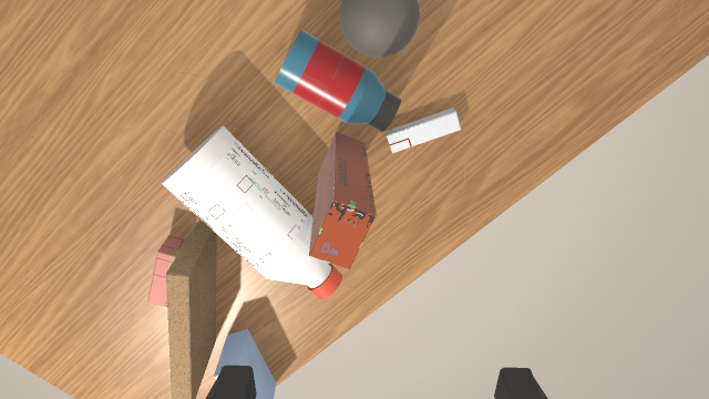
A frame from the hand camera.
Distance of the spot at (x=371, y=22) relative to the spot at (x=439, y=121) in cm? around 10.6 cm
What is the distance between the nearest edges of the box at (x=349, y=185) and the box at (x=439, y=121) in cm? around 1.9 cm
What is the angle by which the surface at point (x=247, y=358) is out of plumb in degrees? around 0 deg
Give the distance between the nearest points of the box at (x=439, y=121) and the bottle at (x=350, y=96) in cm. around 0.9 cm
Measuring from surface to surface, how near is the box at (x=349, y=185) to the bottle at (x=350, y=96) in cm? around 1.6 cm
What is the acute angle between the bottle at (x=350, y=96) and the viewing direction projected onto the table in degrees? around 56 deg
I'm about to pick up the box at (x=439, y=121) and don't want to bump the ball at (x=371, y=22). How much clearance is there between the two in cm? around 6.3 cm
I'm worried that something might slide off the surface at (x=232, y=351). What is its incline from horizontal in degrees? around 90 deg
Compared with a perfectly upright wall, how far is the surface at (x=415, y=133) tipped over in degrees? around 89 deg
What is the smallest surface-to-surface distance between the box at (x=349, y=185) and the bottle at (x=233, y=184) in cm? around 2.2 cm
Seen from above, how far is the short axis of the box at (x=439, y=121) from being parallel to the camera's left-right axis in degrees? around 74 deg
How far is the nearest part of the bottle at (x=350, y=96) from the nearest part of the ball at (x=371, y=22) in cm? around 0.8 cm
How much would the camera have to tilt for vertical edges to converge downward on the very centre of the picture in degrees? around 24 deg
